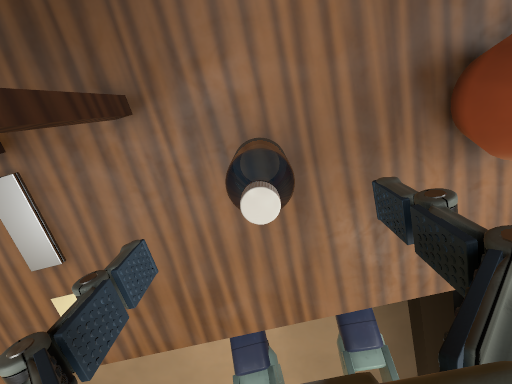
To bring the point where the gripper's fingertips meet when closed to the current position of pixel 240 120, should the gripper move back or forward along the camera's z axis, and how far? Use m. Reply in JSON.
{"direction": "forward", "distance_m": 0.186}

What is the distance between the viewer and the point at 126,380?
59.30 inches

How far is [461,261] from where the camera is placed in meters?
0.093

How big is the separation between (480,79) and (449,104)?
6.3cm

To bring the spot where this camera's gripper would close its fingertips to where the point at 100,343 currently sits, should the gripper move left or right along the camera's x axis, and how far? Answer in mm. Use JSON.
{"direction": "left", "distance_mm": 67}

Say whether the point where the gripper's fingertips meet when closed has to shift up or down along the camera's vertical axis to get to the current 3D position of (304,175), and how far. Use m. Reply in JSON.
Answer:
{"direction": "up", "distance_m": 0.044}

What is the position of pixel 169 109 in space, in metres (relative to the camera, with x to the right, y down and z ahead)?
(-0.108, -0.103, 0.351)

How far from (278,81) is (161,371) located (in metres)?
1.659

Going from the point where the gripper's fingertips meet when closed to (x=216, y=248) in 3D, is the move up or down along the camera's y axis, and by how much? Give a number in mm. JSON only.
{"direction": "down", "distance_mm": 60}

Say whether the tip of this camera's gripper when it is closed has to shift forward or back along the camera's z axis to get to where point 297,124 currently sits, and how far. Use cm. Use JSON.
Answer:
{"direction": "forward", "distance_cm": 18.6}

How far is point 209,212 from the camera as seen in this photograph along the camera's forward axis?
39.3 cm

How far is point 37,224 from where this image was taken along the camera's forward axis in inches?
15.31

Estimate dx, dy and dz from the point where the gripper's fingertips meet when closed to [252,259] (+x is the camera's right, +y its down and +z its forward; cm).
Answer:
(-0.7, 7.7, 24.5)

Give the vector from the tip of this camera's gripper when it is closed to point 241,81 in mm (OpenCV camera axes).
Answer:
(-19, -156, 172)

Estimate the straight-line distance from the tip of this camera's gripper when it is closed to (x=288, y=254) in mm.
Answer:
256

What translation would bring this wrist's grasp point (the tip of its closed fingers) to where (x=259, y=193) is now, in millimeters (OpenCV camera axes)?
(1, -21, 46)

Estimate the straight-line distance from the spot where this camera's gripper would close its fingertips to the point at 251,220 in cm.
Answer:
5.3

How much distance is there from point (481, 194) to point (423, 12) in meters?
0.245

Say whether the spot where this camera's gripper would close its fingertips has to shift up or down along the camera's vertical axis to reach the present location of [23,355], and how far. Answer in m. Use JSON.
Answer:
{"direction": "down", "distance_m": 0.033}

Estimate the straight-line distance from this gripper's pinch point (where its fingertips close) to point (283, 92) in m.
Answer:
0.229
